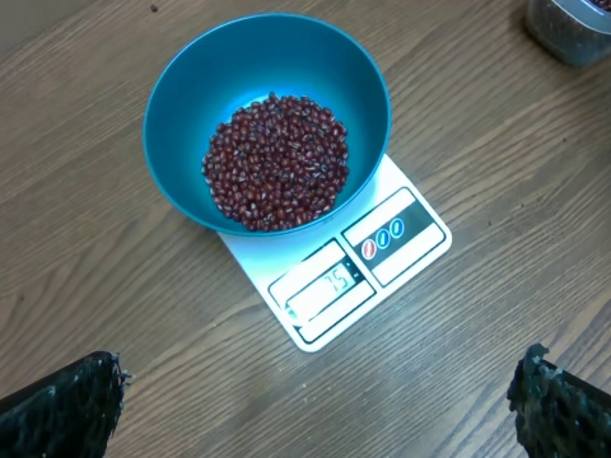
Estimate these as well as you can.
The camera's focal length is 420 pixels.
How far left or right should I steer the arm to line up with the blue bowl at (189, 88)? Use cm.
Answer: 10.1 cm to the left
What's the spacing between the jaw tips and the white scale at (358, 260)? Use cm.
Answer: 23.8 cm
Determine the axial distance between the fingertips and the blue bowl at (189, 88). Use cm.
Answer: 25.6 cm
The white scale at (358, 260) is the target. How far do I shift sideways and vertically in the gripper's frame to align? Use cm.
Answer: 2.9 cm to the right / 9.5 cm down
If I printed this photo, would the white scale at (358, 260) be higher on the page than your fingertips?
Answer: yes
